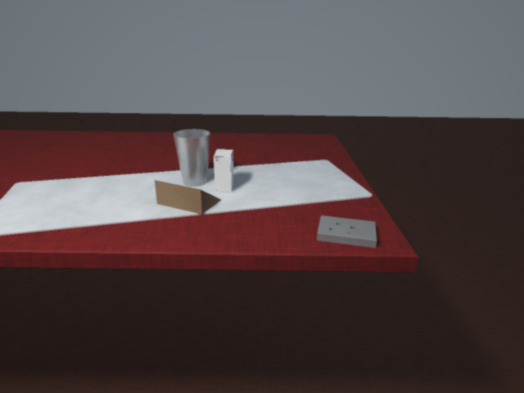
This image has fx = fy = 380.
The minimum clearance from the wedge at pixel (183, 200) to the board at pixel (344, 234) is 6.9 in.
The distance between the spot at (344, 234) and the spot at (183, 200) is 10.0 in.
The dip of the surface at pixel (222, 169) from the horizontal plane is 90°.
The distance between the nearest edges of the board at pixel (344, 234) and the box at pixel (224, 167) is 7.0 in.
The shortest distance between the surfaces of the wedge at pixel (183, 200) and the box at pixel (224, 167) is 0.9 in.
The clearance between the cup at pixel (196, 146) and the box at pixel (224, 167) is 0.6 in.
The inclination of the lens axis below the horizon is 24°.
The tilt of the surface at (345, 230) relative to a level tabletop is 0°.
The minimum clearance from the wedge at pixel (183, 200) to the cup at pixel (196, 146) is 1.0 in.
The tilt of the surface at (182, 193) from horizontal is 90°.
